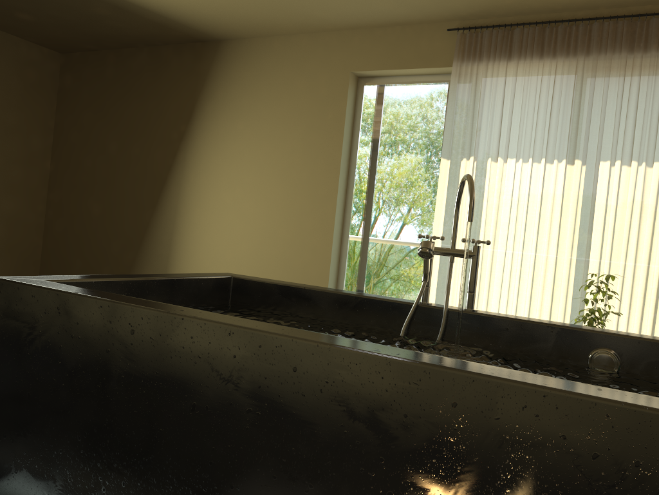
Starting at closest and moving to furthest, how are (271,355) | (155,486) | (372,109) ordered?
1. (271,355)
2. (155,486)
3. (372,109)

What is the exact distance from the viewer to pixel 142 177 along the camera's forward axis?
566cm

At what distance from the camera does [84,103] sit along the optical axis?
240 inches

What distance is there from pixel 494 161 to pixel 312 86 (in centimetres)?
169

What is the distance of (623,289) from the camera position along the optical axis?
12.0ft

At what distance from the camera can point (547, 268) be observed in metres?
3.88

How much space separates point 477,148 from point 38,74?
4.73 metres

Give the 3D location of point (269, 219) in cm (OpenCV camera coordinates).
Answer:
(-52, -17, 497)

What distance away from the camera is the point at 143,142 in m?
5.68

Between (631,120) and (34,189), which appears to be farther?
(34,189)

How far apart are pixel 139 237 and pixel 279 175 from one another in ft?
5.59

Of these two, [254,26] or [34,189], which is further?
[34,189]

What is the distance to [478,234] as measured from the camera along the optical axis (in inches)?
161

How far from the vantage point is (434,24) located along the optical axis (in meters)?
4.36

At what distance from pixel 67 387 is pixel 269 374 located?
0.60 m

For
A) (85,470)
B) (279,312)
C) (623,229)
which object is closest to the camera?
(85,470)

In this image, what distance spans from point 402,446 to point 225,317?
491mm

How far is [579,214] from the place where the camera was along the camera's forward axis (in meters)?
3.80

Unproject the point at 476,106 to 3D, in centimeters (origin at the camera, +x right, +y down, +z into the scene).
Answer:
(107, -96, 416)

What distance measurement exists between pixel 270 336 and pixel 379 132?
3.75m

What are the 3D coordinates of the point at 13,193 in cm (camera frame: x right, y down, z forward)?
(-330, -48, 595)

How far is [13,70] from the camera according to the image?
230 inches

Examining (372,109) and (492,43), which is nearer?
(492,43)
